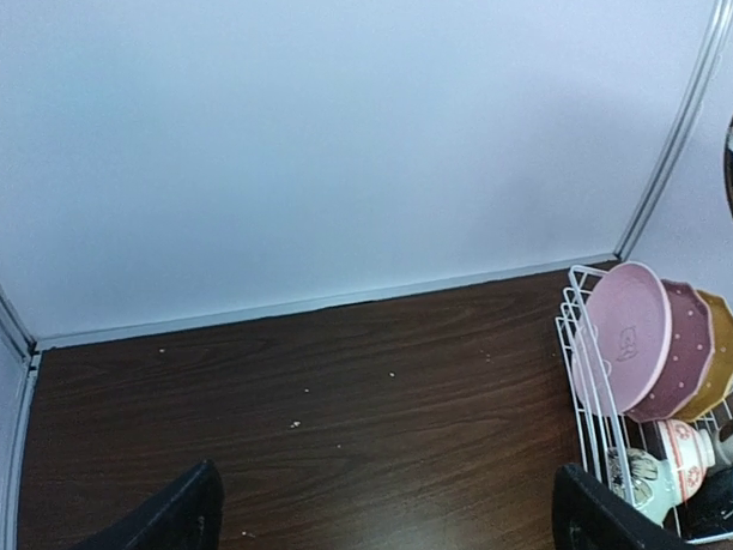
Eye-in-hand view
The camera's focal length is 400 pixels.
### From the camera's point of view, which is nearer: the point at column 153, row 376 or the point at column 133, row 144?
the point at column 133, row 144

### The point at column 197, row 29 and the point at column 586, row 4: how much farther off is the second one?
roughly 8.8 cm

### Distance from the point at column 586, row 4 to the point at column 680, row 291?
roughly 41.5 cm

